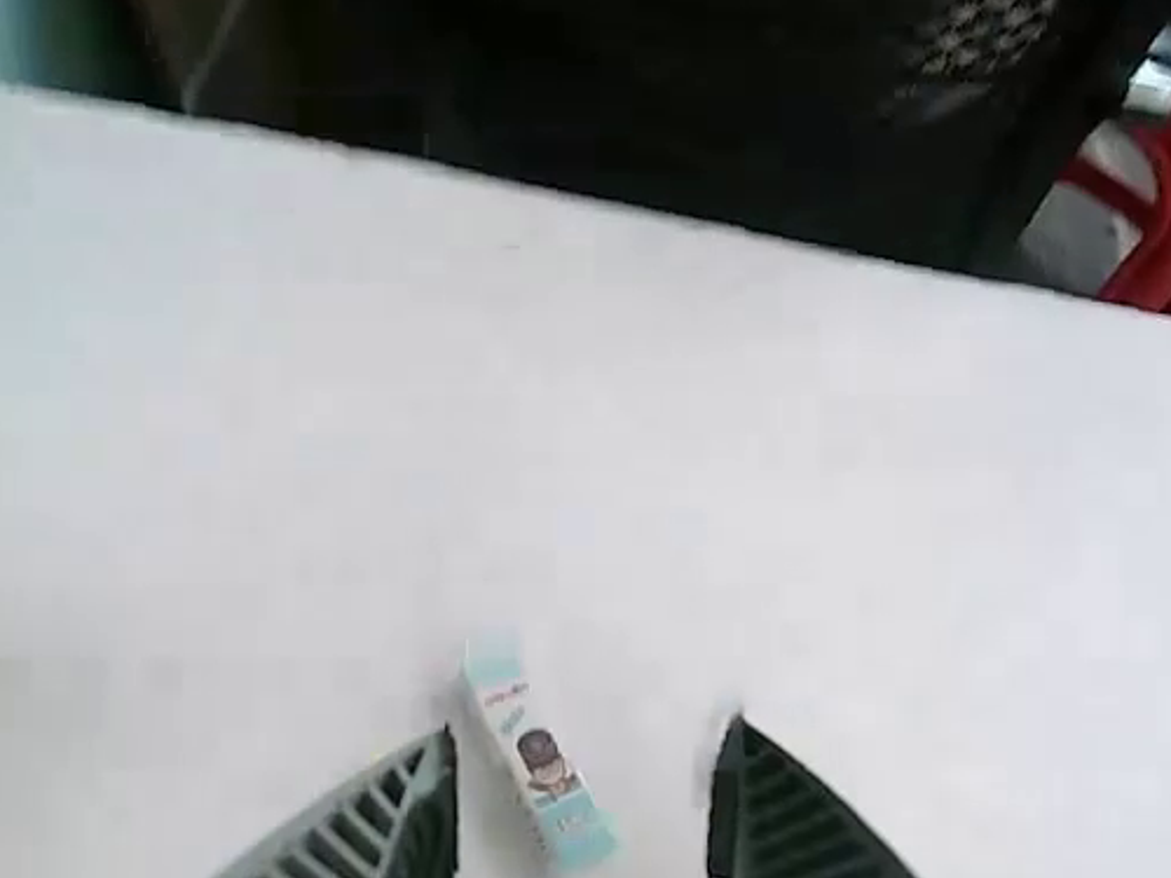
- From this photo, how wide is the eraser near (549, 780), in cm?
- around 1.4 cm
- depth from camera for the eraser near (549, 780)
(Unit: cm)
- around 24.6 cm
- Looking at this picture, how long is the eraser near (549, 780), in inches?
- around 2.3 in
